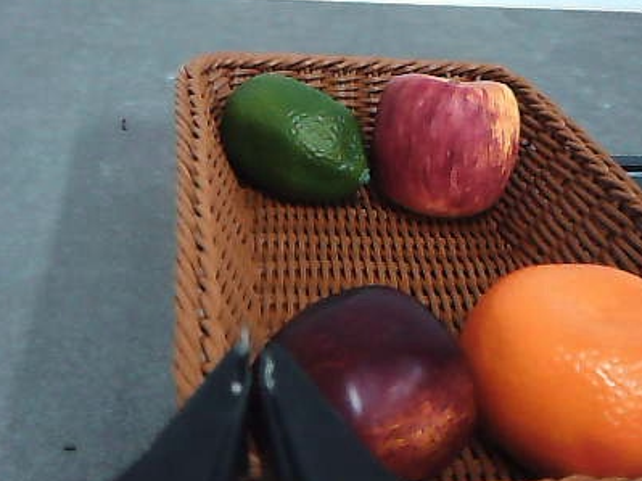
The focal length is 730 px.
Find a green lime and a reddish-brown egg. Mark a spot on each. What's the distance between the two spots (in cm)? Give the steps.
Green lime: at (293, 137), depth: about 35.3 cm
Reddish-brown egg: at (386, 377), depth: about 20.2 cm
Difference in the image plane: about 8.0 cm
Depth difference = 35.3 - 20.2 = 15.1 cm
Straight-line distance = sqrt(difference in the image plane^2 + depth difference^2) = sqrt(8.0^2 + 15.1^2) = 17.1 cm
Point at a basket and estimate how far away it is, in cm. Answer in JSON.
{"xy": [211, 226], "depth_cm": 26.3}
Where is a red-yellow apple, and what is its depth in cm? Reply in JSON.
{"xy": [446, 143], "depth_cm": 33.8}
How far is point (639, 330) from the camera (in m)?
0.22
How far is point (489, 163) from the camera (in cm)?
34.2
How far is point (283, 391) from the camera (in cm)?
10.7
